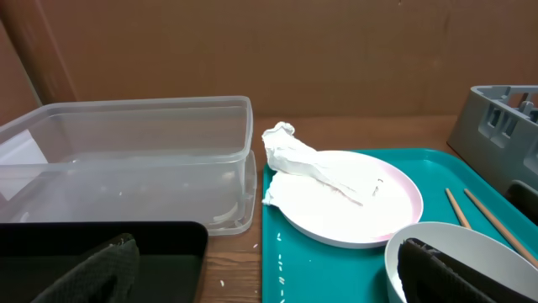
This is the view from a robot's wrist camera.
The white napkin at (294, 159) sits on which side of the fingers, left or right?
right

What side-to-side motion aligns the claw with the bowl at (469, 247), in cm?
Approximately 18.8 centimetres to the right.

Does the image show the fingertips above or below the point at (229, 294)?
The fingertips appear above the point at (229, 294) in the image.

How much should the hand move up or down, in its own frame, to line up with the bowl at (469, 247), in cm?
The TCP, moving up or down in the gripper's frame to center on the bowl at (469, 247), needs to go 11.9 centimetres down.

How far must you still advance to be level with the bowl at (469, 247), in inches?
About 4.7 inches.

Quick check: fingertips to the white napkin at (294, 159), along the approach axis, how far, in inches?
The white napkin at (294, 159): 10.5 inches.

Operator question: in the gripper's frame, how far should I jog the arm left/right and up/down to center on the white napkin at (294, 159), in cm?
Shift 3.5 centimetres to the right and 10.4 centimetres down.

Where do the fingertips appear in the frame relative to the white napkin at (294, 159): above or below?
The fingertips appear below the white napkin at (294, 159) in the frame.

